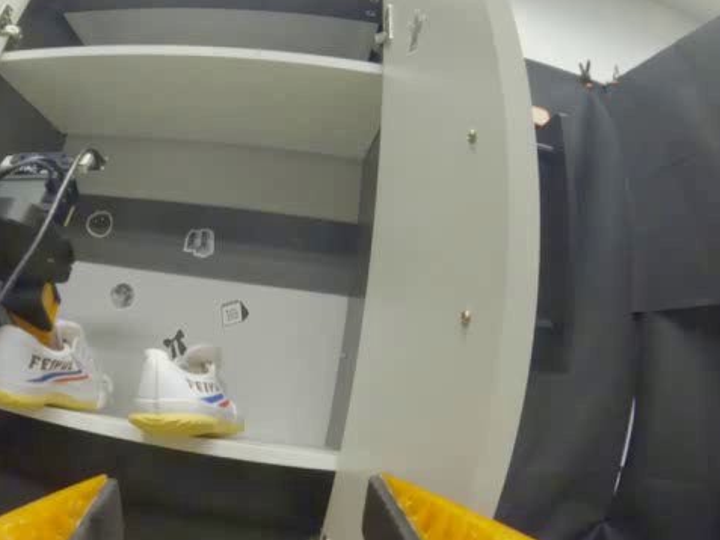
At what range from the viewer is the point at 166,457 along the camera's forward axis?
60.1 cm

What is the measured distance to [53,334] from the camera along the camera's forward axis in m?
0.371

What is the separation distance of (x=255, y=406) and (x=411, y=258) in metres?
0.454

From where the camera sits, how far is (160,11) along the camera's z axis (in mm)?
570

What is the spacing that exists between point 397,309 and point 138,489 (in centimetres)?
53.7

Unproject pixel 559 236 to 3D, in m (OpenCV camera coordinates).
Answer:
(0.501, -0.099, 1.133)

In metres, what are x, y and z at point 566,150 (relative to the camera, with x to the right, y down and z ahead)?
(0.576, -0.364, 1.198)

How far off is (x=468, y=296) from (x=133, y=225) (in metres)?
0.626

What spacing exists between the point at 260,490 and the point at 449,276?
0.538 metres

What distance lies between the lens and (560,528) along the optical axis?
0.968 m

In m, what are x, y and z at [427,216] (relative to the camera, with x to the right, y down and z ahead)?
(0.043, -0.037, 0.297)

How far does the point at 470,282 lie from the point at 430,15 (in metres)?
0.242

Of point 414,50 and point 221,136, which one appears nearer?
point 414,50

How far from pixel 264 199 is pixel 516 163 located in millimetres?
582

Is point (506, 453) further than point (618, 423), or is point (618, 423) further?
point (618, 423)

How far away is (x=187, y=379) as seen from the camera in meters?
0.383

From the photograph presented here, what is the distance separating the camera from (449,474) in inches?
7.40

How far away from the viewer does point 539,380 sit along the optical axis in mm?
1046

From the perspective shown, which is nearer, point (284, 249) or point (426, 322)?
point (426, 322)

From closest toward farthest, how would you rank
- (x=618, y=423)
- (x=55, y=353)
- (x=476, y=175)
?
1. (x=476, y=175)
2. (x=55, y=353)
3. (x=618, y=423)

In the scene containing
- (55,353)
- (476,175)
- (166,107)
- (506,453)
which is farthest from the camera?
(166,107)

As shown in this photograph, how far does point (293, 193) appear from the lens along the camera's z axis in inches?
29.20

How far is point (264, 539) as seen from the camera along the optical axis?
21.41 inches
